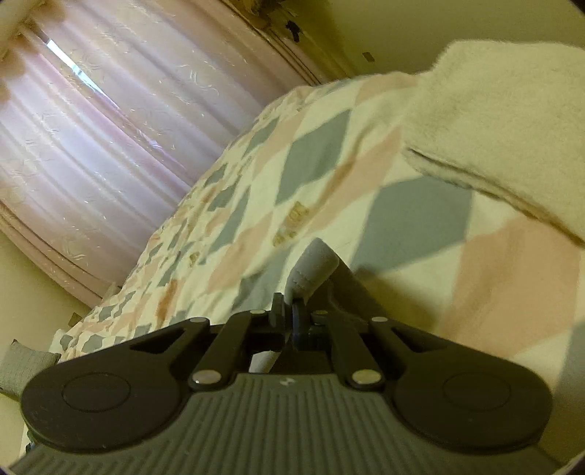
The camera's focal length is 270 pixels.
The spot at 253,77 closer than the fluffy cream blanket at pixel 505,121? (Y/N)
N

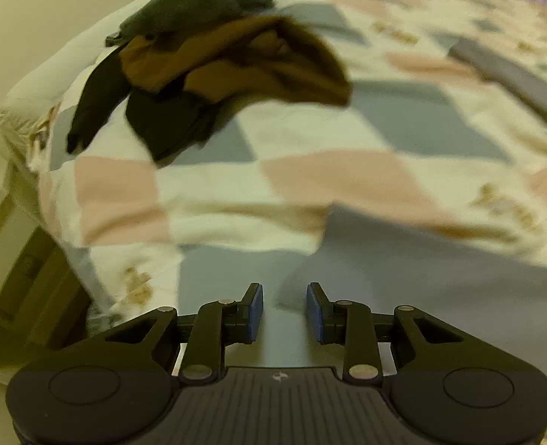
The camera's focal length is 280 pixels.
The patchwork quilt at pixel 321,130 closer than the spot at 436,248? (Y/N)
N

